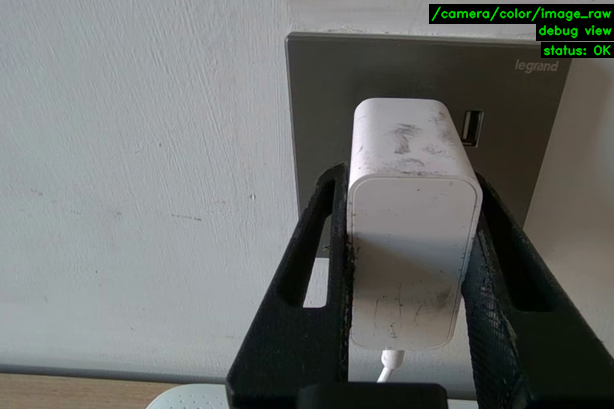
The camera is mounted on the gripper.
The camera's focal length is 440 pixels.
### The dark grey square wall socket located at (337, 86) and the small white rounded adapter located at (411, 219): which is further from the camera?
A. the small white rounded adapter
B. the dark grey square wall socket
B

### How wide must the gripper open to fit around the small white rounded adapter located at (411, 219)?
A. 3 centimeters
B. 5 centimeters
A

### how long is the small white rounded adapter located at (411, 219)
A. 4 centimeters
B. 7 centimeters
B

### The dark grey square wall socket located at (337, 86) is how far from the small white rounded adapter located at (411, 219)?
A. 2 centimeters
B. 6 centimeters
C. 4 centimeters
B

